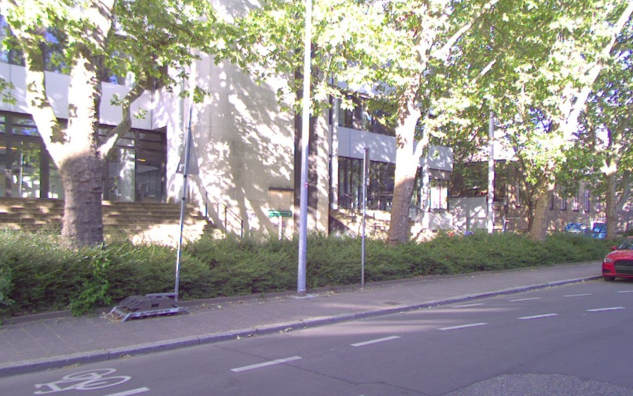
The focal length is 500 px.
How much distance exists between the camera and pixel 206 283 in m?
9.21

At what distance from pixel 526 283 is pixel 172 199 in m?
13.5

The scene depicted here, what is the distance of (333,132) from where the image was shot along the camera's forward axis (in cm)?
2431

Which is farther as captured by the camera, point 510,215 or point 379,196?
point 510,215

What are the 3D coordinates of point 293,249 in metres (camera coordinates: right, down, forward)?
(-0.59, 1.23, 12.30)

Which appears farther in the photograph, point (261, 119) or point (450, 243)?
point (261, 119)

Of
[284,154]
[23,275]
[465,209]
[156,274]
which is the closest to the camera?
[23,275]

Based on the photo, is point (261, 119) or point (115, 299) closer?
point (115, 299)

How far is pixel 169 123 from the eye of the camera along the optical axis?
67.5ft

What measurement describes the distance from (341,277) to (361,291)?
703 millimetres

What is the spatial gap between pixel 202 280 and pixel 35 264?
291cm

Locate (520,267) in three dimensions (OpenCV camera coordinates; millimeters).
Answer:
(6932, 2296, 17360)

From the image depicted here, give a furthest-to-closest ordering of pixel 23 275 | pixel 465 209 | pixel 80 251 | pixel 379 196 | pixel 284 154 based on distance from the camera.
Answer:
pixel 465 209, pixel 379 196, pixel 284 154, pixel 80 251, pixel 23 275

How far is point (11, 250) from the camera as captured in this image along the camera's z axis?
7.09m

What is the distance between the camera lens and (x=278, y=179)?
2052cm

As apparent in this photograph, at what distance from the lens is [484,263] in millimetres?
16010

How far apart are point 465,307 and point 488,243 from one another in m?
8.70

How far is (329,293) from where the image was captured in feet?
34.7

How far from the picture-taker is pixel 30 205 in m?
14.7

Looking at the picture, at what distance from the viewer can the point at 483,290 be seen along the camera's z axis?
1214cm

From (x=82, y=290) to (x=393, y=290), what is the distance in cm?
661

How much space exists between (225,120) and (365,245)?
8.48 metres

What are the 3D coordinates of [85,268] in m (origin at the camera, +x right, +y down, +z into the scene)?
(-3.65, 1.06, 7.70)
